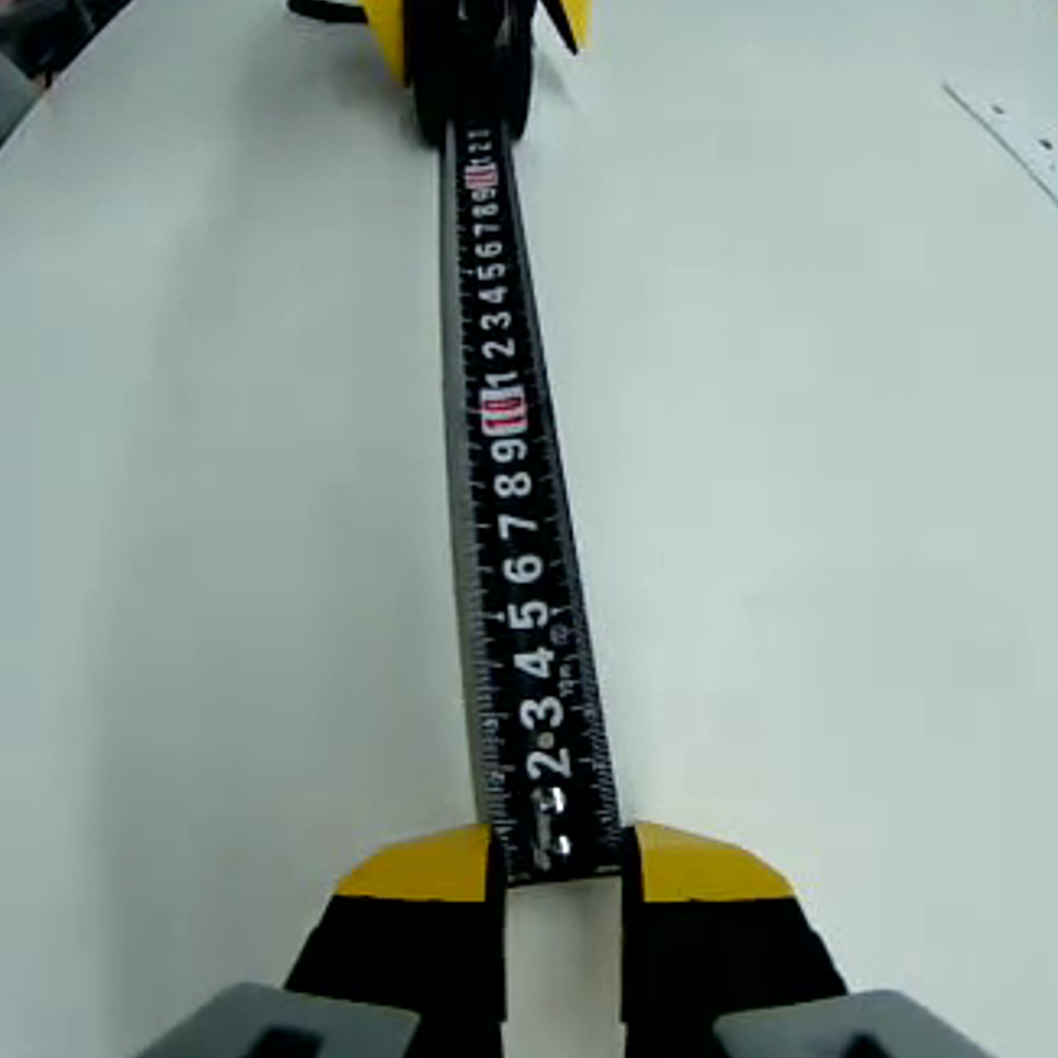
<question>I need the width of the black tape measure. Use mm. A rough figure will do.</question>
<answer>about 23 mm</answer>
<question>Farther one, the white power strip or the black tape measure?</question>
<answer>the white power strip</answer>
